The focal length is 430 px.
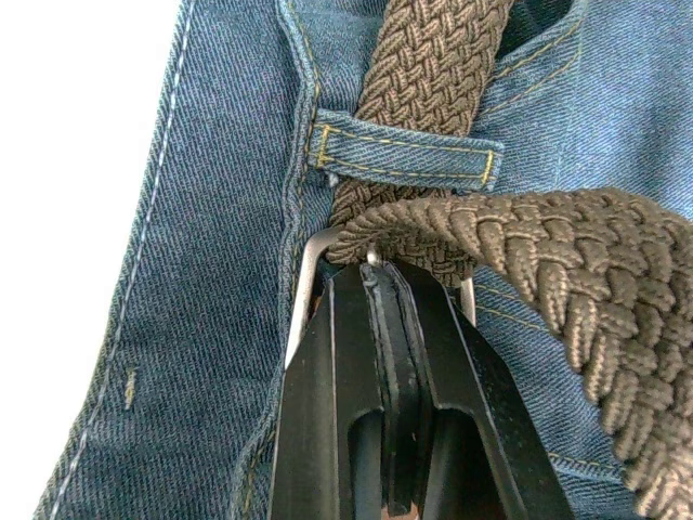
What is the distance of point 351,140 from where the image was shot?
3.75 inches

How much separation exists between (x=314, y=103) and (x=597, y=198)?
0.196 ft

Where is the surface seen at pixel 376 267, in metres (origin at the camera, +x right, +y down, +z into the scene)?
(0.006, 0.002, 0.085)

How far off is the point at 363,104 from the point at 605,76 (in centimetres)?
7.2

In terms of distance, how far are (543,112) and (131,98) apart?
0.326ft

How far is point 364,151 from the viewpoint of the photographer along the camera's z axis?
0.10 meters

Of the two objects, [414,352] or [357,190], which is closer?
[414,352]

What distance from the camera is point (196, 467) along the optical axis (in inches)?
3.55

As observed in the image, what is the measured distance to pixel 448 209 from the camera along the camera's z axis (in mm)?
68

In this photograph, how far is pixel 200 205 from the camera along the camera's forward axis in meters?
0.09

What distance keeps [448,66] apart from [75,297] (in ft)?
0.31

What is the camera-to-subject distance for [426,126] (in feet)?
0.32

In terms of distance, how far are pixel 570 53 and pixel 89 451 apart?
14.7cm

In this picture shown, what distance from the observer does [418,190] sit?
0.10 metres

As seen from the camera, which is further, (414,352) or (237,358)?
(237,358)

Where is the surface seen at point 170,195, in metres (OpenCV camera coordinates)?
(-0.038, -0.013, 0.092)

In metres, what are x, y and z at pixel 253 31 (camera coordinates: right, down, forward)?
(-0.021, -0.052, 0.098)

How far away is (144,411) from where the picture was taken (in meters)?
0.09

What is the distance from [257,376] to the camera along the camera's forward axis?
0.10 m
